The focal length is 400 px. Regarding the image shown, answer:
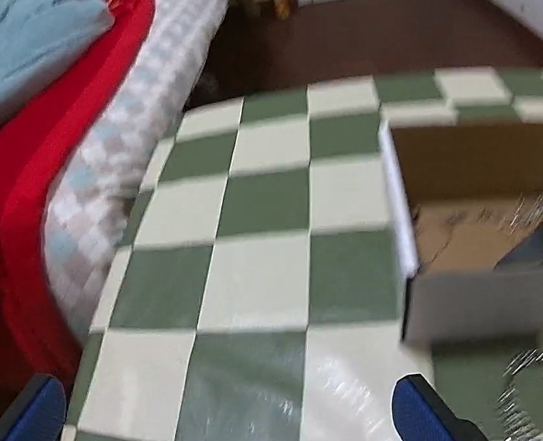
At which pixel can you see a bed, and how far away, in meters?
(15,131), 0.486 meters

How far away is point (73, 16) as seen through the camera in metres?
0.675

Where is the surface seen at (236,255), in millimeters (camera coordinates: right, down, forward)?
(-27, 26, 301)

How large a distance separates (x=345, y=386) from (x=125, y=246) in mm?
225

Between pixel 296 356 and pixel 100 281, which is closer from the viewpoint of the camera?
pixel 296 356

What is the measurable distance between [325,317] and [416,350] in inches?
2.47

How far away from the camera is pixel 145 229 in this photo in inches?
13.62

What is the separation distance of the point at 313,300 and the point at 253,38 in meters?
1.837

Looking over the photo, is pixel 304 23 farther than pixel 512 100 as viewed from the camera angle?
Yes

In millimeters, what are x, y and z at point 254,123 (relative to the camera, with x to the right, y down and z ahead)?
(-17, -105, 425)

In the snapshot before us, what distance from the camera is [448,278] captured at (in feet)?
0.560

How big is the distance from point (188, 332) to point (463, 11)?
2081 mm

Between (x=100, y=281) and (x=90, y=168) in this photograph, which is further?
(x=90, y=168)

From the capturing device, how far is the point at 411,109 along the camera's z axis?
0.382m

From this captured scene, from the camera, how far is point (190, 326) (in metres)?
0.266

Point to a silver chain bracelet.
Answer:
[542, 404]

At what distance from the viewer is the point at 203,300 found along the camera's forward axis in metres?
0.278

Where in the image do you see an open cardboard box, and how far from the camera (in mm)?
(536, 284), 167 mm

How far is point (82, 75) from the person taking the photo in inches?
23.30

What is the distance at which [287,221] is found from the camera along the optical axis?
1.028 ft
